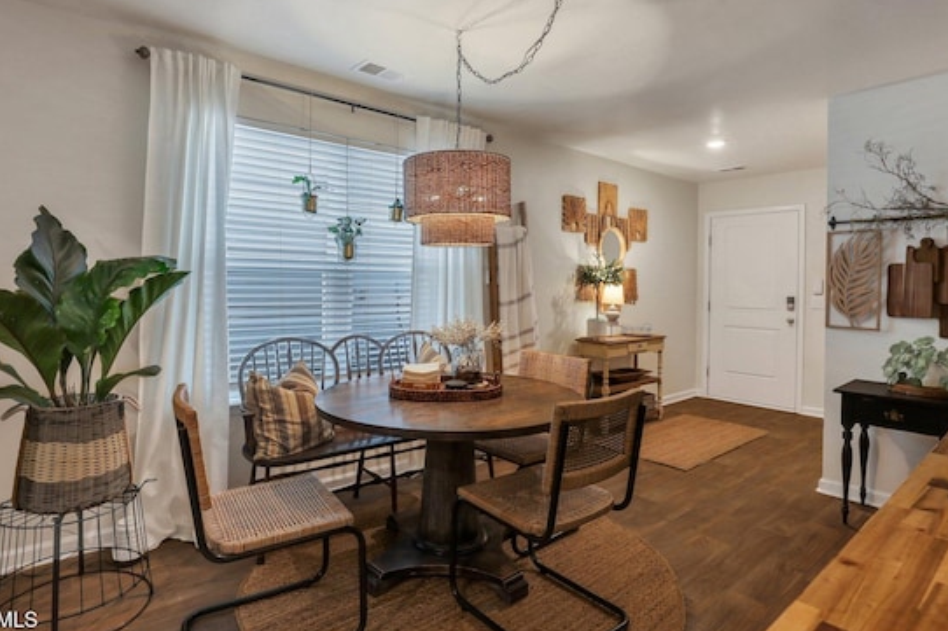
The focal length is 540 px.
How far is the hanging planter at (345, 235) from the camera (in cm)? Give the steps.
Edges: (347, 214), (347, 261)
Physical size ≈ 28.6 cm
Size in the image = 261 - 214 = 47 px
Distance from the camera = focal length × physical size / size in the image = 540 × 28.6 / 47 = 328.6 cm
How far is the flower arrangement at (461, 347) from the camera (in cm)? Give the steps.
Edges: (430, 336), (502, 336)
Physical size ≈ 34.2 cm
Size in the image = 502 - 430 = 72 px
Distance from the camera = focal length × physical size / size in the image = 540 × 34.2 / 72 = 256.5 cm
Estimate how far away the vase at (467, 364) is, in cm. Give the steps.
Edges: (468, 348), (469, 384)
Physical size ≈ 17.2 cm
Size in the image = √((469 - 468)² + (384 - 348)²) = 36 px
Distance from the camera = focal length × physical size / size in the image = 540 × 17.2 / 36 = 258.0 cm
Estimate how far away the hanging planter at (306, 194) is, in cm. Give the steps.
Edges: (301, 174), (316, 214)
Physical size ≈ 25.0 cm
Size in the image = √((316 - 301)² + (214 - 174)²) = 43 px
Distance from the camera = focal length × physical size / size in the image = 540 × 25.0 / 43 = 314.0 cm
